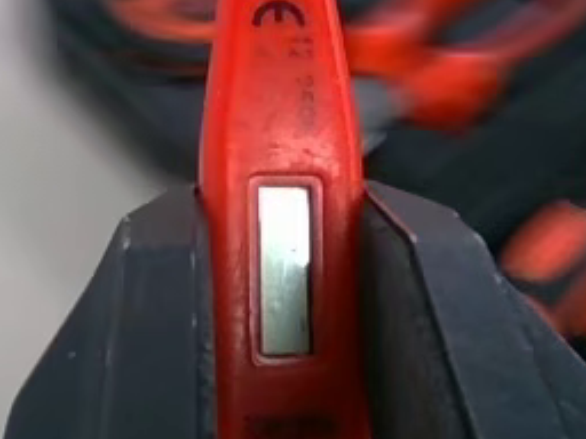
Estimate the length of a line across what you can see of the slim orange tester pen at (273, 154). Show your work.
True size ≈ 1.6 cm
Endpoints: (203, 156), (361, 152)
Size in the image = √((361 − 203)² + (156 − 152)²) = 158 px
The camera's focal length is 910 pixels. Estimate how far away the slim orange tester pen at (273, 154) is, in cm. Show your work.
Depth = focal length × true size / size in the image = 910 × 1.6 / 158 = 9.2 cm
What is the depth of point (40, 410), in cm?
6.5
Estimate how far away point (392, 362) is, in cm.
7.7
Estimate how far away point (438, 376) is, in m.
0.065
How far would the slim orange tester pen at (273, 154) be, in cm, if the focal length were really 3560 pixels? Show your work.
Depth = focal length × true size / size in the image = 3560 × 1.6 / 158 = 36.1 cm
